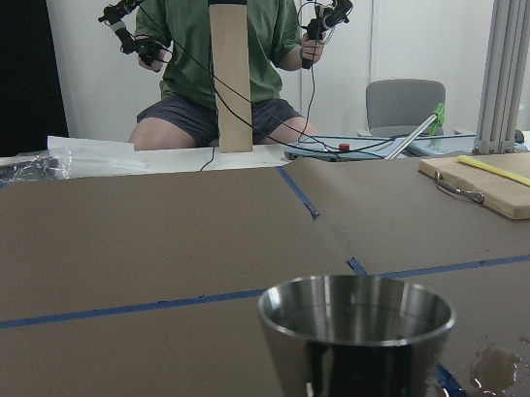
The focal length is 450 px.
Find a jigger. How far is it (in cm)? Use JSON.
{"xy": [355, 352], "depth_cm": 15.0}
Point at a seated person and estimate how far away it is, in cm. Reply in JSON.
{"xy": [186, 56], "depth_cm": 149.9}
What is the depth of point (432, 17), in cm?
267.5
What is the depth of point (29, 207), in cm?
55.5
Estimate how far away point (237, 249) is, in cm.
44.1
